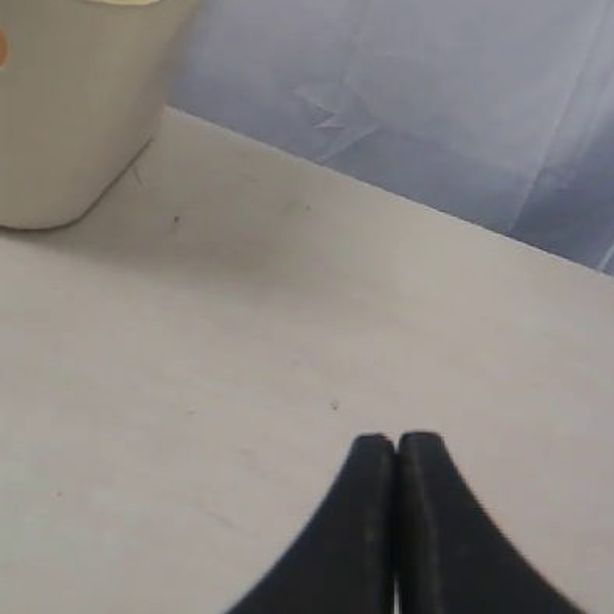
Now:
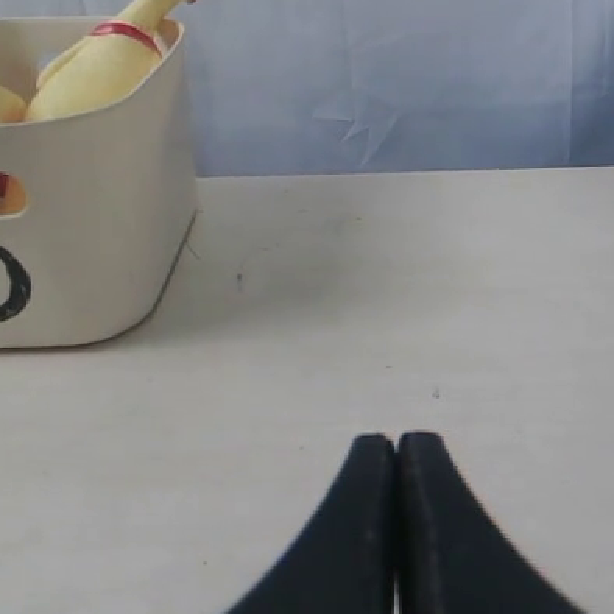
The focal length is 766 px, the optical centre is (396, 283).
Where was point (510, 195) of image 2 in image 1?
[454, 244]
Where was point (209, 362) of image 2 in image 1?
[120, 291]
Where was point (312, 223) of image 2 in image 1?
[263, 195]
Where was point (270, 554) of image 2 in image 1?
[123, 505]
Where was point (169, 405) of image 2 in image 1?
[65, 320]
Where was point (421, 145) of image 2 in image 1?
[386, 163]
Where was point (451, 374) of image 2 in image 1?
[351, 391]
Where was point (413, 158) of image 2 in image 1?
[374, 172]
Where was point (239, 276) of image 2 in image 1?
[176, 218]
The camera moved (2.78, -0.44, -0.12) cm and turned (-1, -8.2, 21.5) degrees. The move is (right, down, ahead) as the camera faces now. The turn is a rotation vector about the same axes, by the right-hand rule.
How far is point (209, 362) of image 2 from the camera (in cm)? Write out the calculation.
In image 1: (120, 291)
Lens distortion: small
Without the rotation = (120, 291) rotated by (1, 8.2, -21.5) degrees = (255, 355)
Disparity in x = 255 - 209 = 46 px
Pixels from centre = 255 - 396 = -141 px
Depth = (focal length × move right - pixels from centre × move ahead) / disparity = (766 × 2.78 - (-141) × (-0.12)) / 46 = (2129.48 - 16.92) / 46 = 2112.56 / 46 = 45.9 cm
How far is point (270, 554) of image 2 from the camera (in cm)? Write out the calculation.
In image 1: (123, 505)
Lens distortion: small
Without the rotation = (123, 505) rotated by (1, 8.2, -21.5) degrees = (333, 546)
Disparity in x = 333 - 270 = 63 px
Pixels from centre = 333 - 396 = -63 px
Depth = (focal length × move right - pixels from centre × move ahead) / disparity = (766 × 2.78 - (-63) × (-0.12)) / 63 = (2129.48 - 7.56) / 63 = 2121.92 / 63 = 33.7 cm
